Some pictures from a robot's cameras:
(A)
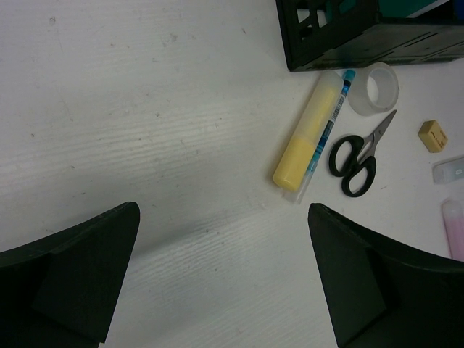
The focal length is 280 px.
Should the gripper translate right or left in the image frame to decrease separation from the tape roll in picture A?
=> right
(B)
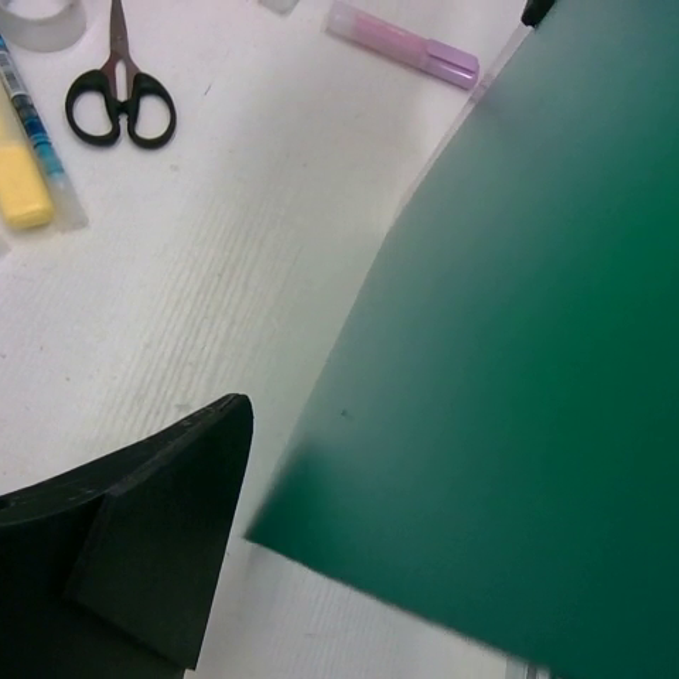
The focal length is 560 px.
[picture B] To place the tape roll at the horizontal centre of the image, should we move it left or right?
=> right
